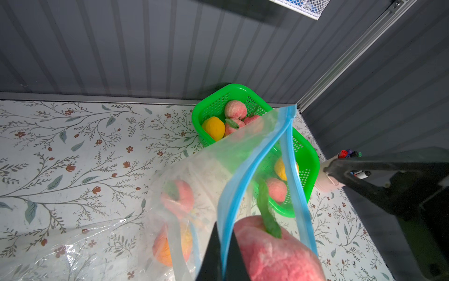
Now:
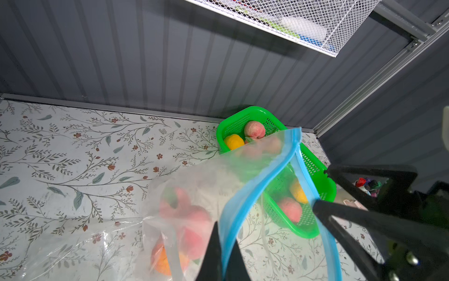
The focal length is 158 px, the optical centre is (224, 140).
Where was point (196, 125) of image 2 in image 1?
[170, 110]
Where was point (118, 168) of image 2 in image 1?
[80, 169]
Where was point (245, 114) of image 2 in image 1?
[224, 93]
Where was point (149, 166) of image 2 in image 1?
[118, 162]
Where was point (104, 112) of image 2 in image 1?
[54, 104]
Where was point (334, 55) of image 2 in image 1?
[317, 17]
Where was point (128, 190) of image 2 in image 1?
[94, 191]
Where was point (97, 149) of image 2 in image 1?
[50, 149]
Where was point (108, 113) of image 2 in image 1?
[59, 105]
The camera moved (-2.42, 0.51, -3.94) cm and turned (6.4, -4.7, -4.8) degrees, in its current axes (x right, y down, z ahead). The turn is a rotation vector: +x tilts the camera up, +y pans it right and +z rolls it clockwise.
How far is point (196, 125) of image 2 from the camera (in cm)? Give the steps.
Same point in image 1: (170, 110)
Lens distortion: small
With the camera's turn undone = (170, 110) rotated by (-6.4, 4.7, 4.8) degrees = (187, 125)
Disparity in x = 187 − 196 = -9 px, too small to triangulate
Estimated depth ≈ 56.6 cm
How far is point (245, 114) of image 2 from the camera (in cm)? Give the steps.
Same point in image 1: (224, 93)
Lens distortion: small
With the camera's turn undone = (224, 93) rotated by (-6.4, 4.7, 4.8) degrees = (240, 112)
Disparity in x = 240 − 245 = -5 px, too small to triangulate
Estimated depth ≈ 53.8 cm
